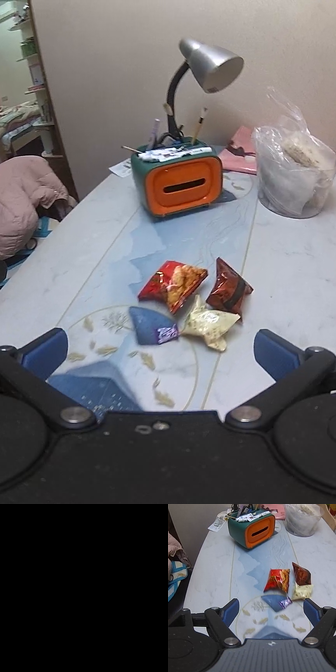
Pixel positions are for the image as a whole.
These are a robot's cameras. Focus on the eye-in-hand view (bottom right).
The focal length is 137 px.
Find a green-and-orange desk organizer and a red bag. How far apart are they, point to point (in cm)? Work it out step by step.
Green-and-orange desk organizer: at (253, 530), depth ≈ 57.4 cm
Red bag: at (277, 581), depth ≈ 47.2 cm
Gap in the image plane ≈ 23.3 cm
Depth gap = 57.4 - 47.2 = 10.2 cm
Distance = sqrt(gap in the image plane^2 + depth gap^2) = sqrt(23.3^2 + 10.2^2) = 25.4 cm
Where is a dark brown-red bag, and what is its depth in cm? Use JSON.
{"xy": [301, 575], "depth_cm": 49.1}
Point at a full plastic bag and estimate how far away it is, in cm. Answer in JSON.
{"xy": [301, 519], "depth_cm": 67.0}
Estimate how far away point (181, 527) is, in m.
1.009
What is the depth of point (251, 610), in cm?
45.3
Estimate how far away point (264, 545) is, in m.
0.678
